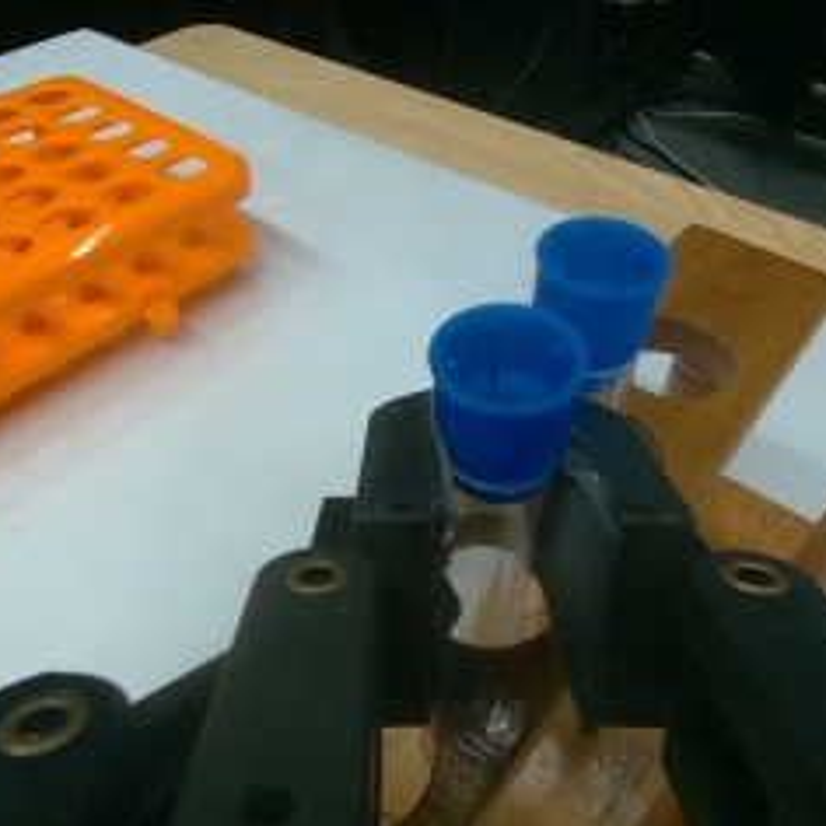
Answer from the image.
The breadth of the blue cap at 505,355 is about 0.6 inches.
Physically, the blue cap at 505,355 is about 0.8 inches in length.
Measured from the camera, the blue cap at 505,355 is 3.1 inches away.
